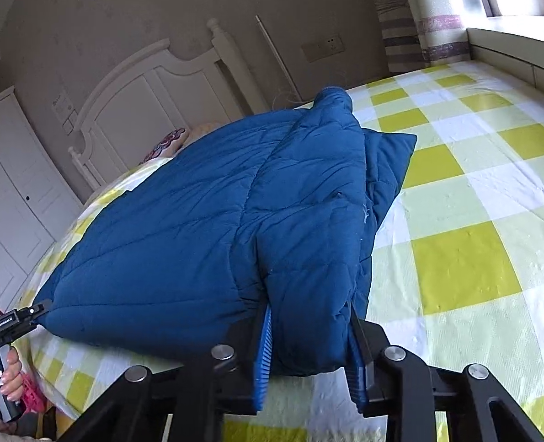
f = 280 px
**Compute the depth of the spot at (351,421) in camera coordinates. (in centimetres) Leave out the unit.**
9.6

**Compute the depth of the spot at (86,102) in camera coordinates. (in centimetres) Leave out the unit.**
142.4

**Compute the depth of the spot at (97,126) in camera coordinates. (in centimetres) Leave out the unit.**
152.3

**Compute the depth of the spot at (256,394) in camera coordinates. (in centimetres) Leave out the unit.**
6.4

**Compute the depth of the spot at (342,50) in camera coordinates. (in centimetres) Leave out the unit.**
103.3

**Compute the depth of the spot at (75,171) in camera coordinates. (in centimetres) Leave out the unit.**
189.2

